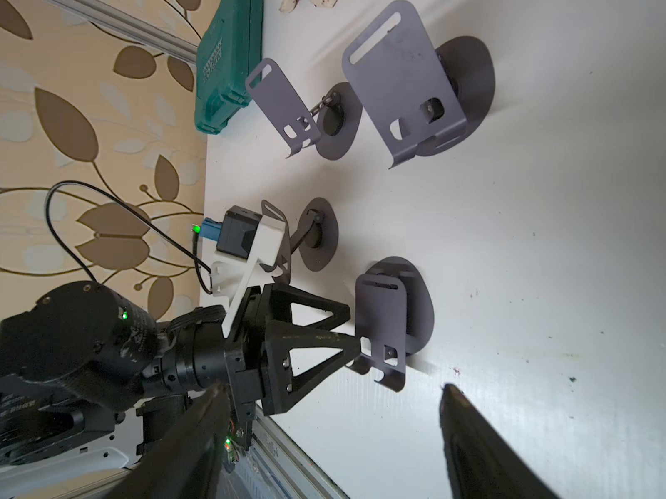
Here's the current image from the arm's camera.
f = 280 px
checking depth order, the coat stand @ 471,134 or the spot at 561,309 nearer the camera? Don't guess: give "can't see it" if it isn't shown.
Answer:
can't see it
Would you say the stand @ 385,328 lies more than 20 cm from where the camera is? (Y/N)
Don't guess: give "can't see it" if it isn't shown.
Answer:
Y
